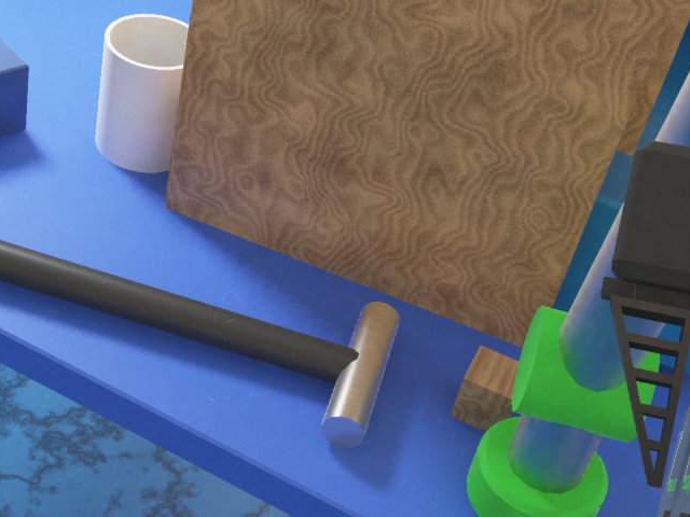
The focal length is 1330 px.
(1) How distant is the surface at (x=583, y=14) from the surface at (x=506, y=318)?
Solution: 23.4 cm
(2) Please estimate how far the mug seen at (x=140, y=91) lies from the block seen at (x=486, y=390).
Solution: 32.2 cm
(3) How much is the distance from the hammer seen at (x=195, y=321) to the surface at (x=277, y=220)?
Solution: 11.6 cm
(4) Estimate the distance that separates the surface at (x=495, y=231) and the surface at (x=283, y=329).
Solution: 15.2 cm
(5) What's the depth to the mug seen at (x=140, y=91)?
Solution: 93.0 cm
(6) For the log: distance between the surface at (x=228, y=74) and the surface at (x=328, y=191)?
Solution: 10.2 cm
